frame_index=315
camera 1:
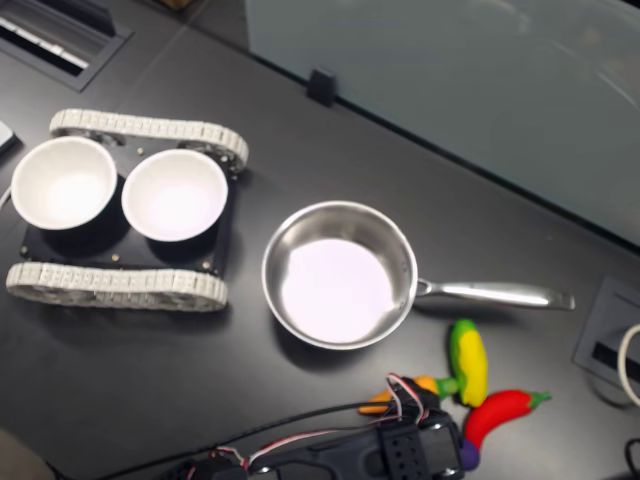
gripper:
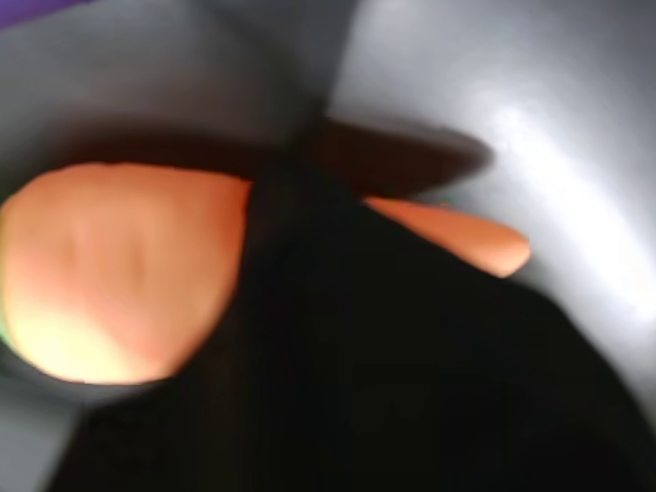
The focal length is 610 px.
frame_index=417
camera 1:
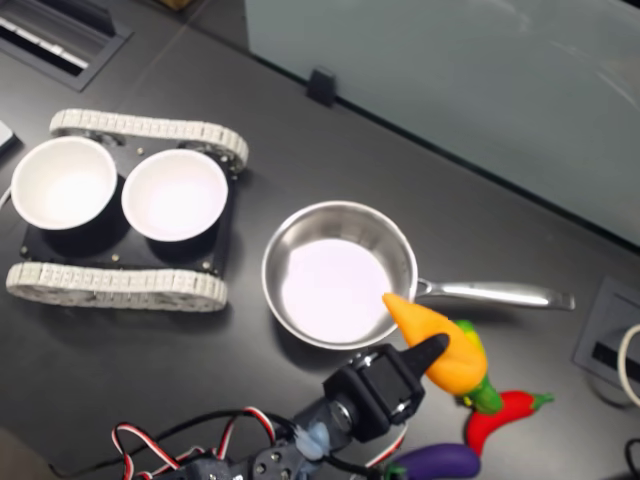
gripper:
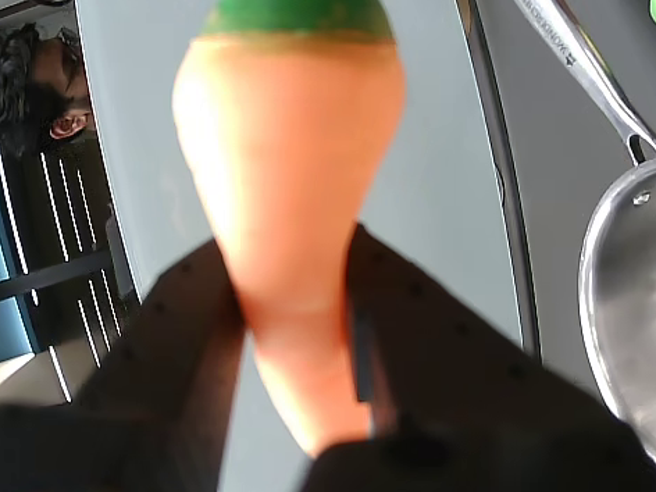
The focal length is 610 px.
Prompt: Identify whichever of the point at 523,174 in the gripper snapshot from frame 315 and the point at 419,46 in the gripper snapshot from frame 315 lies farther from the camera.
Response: The more distant is the point at 523,174 in the gripper snapshot from frame 315.

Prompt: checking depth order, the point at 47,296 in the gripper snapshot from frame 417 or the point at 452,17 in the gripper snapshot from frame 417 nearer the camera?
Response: The nearer one is the point at 452,17 in the gripper snapshot from frame 417.

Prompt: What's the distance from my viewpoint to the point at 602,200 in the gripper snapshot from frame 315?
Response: 13.7 centimeters.

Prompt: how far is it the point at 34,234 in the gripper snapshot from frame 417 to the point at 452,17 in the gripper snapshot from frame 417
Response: Around 411.0 centimeters, point to point.

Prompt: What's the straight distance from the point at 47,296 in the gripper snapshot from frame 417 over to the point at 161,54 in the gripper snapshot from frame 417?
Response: My estimate is 400.8 centimeters.

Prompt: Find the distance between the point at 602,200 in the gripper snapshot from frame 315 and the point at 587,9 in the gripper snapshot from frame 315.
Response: ~5.5 centimeters

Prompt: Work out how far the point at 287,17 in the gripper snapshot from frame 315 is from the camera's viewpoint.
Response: The depth is 10.2 centimeters.

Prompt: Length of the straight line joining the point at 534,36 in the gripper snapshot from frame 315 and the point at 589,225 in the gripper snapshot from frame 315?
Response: That's roughly 6.0 centimeters.

